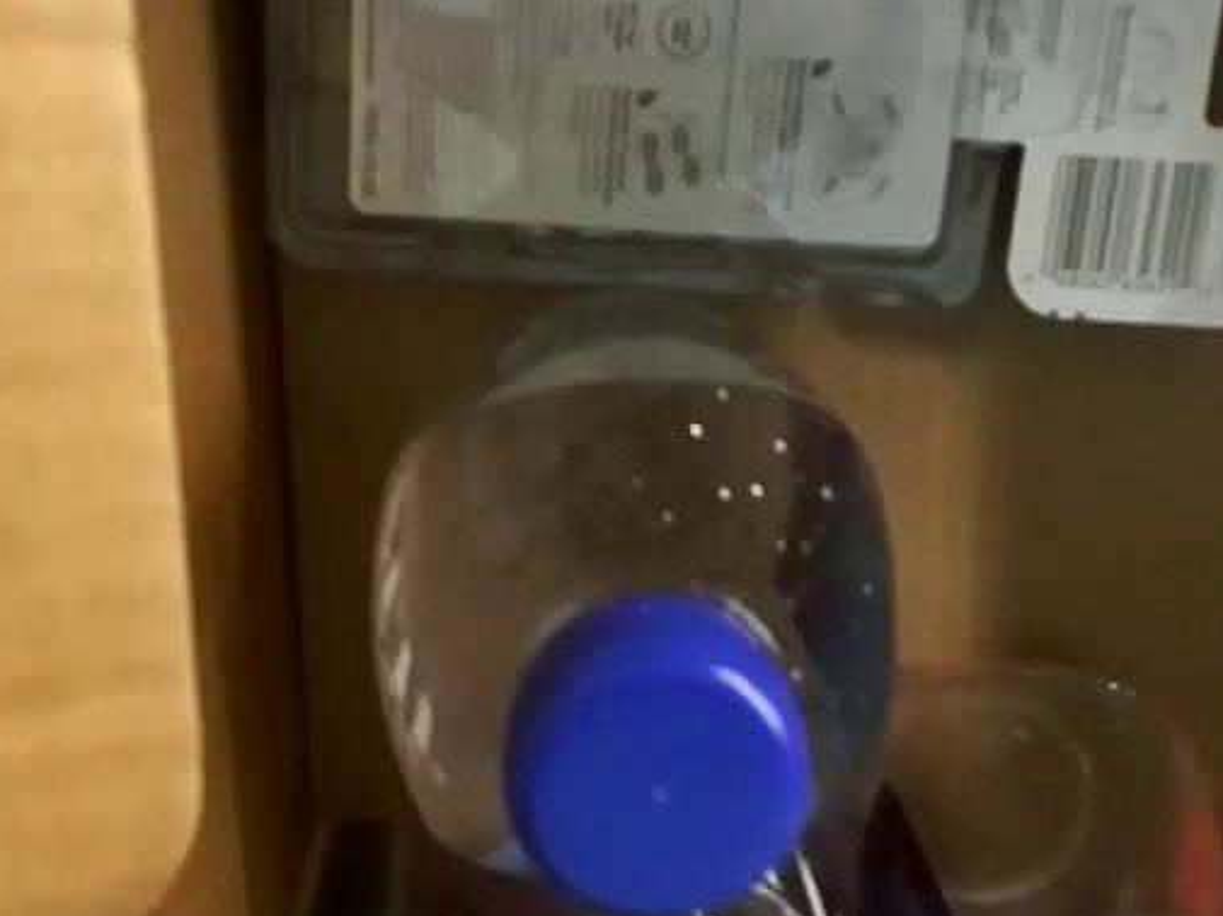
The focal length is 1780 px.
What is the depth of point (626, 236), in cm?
30.4
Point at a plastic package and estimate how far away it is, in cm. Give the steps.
Position in the image: (613, 44)
Edge pixels: (270, 73), (957, 73)
Apparent size = 957 − 270 = 687 px
True size ≈ 11.4 cm
Distance from the camera = focal length × true size / apparent size = 1780 × 11.4 / 687 = 29.5 cm
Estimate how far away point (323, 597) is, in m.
0.344
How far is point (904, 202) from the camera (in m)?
0.302
